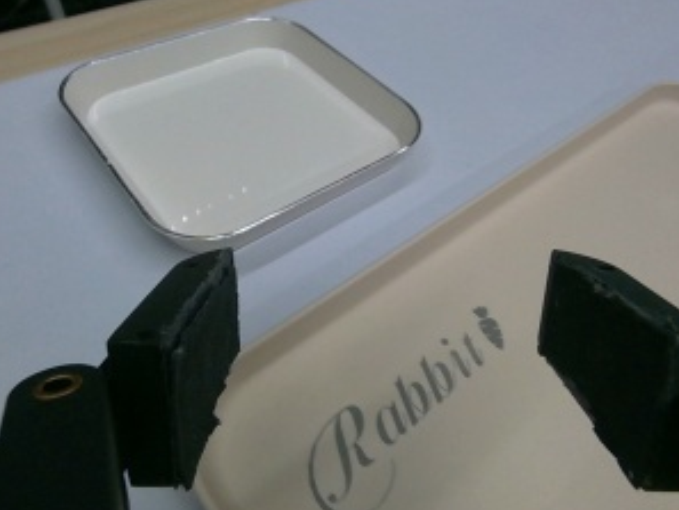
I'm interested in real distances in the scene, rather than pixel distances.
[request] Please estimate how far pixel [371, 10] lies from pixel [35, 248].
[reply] It comes to 293 mm.
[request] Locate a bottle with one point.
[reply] The camera can't see the bottle from here.
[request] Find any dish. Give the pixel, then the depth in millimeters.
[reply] [241, 124], 288 mm
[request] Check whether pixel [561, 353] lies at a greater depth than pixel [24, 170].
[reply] no
